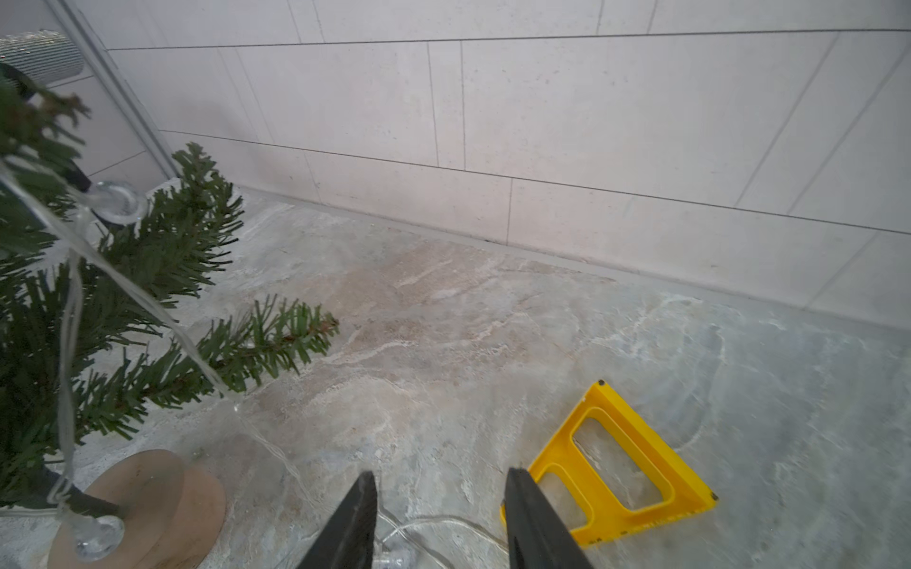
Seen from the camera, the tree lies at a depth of 171 mm.
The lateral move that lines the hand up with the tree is 148 mm left.
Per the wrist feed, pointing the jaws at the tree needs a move up.
